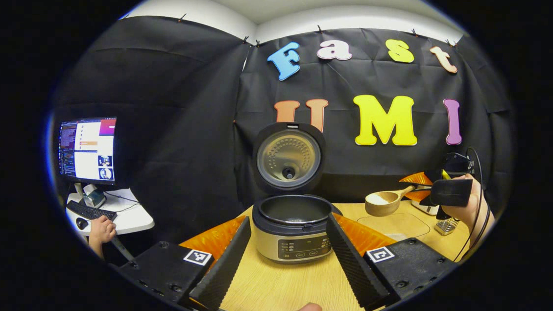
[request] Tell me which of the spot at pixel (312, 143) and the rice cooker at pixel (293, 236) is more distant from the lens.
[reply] spot at pixel (312, 143)
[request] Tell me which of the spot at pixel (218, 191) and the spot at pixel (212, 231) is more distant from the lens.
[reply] spot at pixel (218, 191)
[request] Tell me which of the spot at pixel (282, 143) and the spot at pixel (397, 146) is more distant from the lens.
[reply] spot at pixel (397, 146)
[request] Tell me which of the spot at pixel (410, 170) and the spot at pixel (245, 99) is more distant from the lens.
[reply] spot at pixel (245, 99)
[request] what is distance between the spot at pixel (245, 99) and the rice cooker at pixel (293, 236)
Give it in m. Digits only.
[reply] 0.937
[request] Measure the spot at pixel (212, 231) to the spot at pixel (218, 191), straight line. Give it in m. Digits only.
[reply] 0.850
